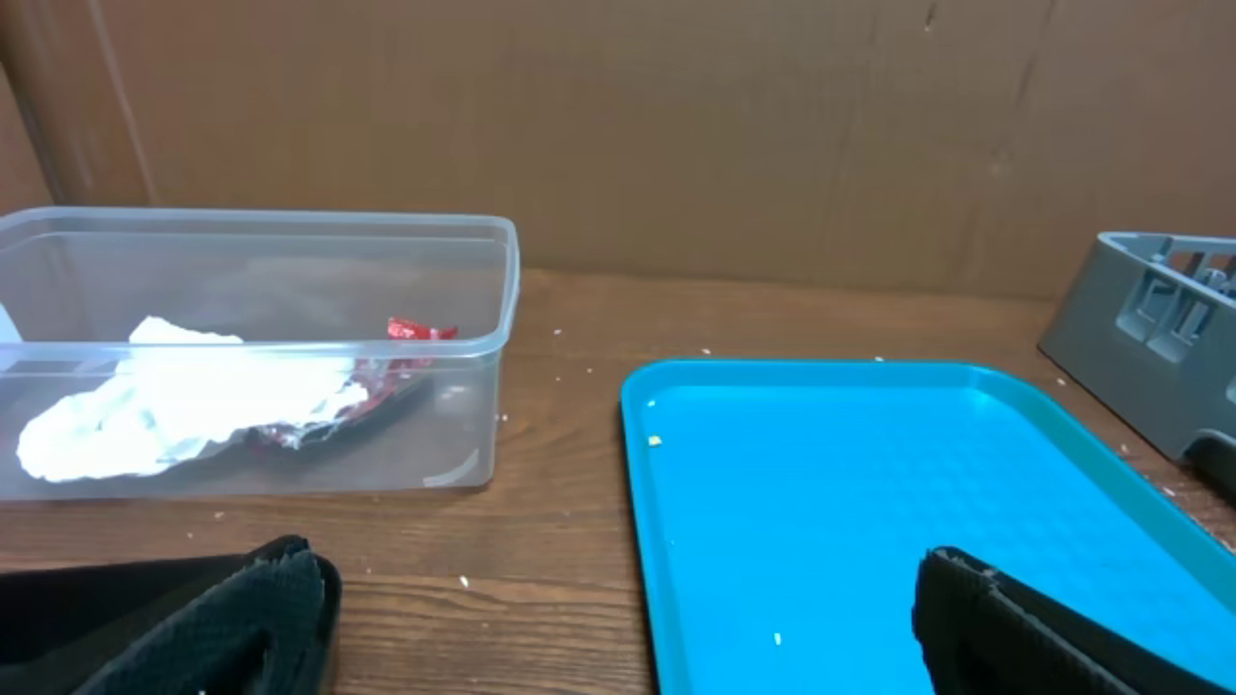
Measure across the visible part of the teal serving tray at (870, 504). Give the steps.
Physical size ≈ 30.5 cm
Opposite edges: (636, 527), (1198, 527)
Apparent size = 1198 − 636 = 562 px
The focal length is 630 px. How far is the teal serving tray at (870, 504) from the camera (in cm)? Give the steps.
Distance from the camera = focal length × physical size / apparent size = 630 × 30.5 / 562 = 34.2 cm
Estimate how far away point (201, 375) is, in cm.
29.4
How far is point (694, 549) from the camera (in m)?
0.314
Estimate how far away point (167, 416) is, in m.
0.303
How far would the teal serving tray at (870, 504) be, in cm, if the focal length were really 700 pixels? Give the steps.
Distance from the camera = focal length × physical size / apparent size = 700 × 30.5 / 562 = 38.0 cm
